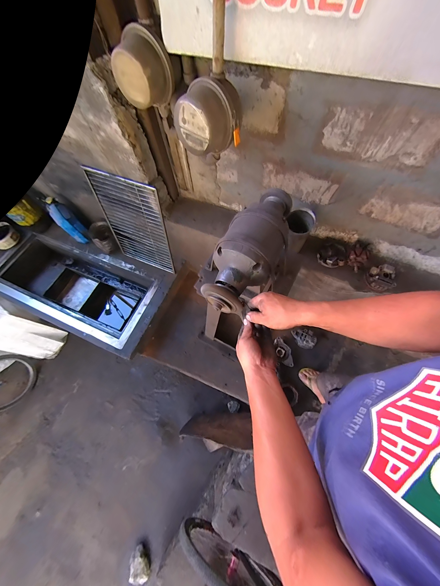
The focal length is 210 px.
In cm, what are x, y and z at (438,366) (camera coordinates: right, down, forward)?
(25.4, 8.5, 24.4)

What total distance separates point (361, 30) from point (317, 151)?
0.988 ft

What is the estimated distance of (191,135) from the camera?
0.60 meters

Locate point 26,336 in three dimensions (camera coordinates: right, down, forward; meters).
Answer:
(-1.734, 0.395, 1.878)

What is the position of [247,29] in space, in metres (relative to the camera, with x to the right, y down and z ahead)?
(0.065, -0.624, 0.495)

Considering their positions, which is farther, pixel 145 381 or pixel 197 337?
pixel 145 381

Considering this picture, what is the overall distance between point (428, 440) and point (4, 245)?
232.4 centimetres

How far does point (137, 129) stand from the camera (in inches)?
31.25

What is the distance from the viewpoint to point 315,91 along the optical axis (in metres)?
0.60

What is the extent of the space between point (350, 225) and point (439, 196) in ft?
0.91

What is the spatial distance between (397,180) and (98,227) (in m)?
1.68

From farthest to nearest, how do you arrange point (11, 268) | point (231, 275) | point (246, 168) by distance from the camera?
1. point (11, 268)
2. point (246, 168)
3. point (231, 275)

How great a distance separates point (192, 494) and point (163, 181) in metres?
2.35

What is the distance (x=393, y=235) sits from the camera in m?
0.90

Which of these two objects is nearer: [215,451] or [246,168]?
[246,168]

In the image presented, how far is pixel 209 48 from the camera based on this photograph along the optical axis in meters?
0.54

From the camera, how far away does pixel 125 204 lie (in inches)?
44.31

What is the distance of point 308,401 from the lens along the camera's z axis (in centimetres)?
126.2

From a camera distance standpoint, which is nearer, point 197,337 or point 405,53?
point 405,53

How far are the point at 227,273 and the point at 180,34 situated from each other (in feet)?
2.07

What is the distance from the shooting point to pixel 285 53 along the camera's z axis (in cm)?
50.6

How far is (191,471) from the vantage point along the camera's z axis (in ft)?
5.95

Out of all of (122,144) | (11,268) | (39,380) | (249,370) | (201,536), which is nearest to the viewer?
(249,370)
